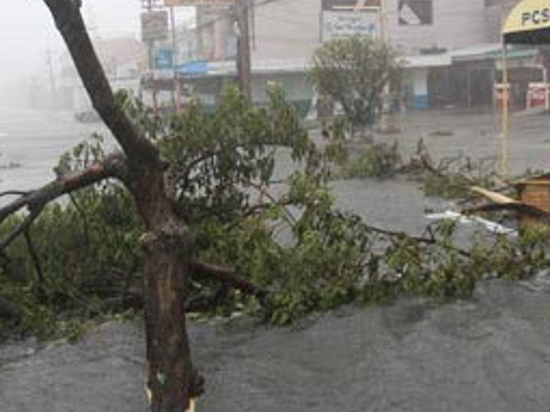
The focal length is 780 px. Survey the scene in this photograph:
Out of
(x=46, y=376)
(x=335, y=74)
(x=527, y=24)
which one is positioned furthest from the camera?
(x=335, y=74)

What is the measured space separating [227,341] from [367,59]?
19.0 m

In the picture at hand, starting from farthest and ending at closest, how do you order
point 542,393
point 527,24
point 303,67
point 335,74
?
1. point 303,67
2. point 335,74
3. point 527,24
4. point 542,393

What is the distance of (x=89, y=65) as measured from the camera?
3604mm

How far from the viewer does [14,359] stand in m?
5.60

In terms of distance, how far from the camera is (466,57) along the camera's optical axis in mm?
40919

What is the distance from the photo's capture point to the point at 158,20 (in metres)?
50.7

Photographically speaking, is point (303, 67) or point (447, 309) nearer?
point (447, 309)

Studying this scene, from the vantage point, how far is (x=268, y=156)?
6673mm

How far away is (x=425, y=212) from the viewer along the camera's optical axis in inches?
403

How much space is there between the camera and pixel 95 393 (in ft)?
16.1

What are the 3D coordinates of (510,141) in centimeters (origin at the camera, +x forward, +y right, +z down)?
(2073, 635, -175)

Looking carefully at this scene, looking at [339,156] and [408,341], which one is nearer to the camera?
[408,341]

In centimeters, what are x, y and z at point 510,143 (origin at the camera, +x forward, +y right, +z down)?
(2000, 612, -163)

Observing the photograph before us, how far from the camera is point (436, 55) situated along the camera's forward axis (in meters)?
42.5

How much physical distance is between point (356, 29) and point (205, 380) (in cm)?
2852

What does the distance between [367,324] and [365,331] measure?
122 mm

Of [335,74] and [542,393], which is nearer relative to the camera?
[542,393]

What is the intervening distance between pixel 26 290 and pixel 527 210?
4285mm

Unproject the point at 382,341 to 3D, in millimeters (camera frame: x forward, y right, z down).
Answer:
(5329, 738, 921)

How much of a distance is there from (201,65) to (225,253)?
36.6 metres

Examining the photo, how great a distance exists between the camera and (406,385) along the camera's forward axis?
4.64 m

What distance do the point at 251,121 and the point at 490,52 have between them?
115 feet
